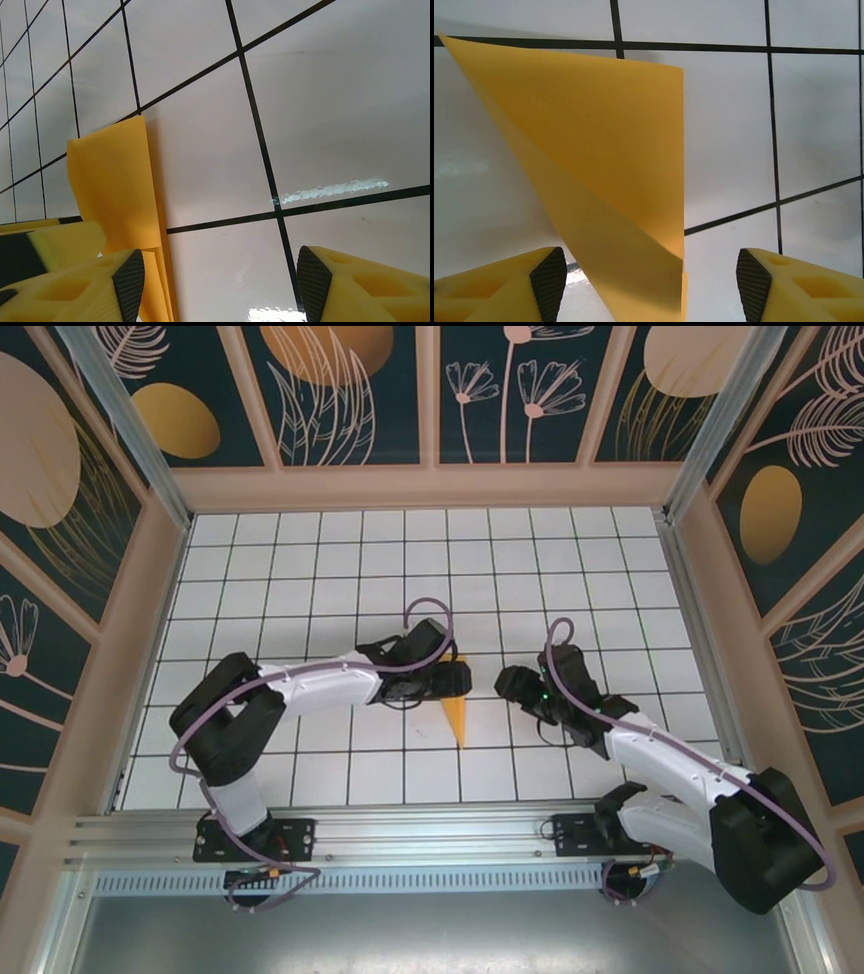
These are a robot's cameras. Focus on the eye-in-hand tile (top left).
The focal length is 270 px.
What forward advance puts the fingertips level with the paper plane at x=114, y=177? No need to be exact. Approx. 12 cm.
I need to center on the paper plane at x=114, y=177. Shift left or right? Easy: left.
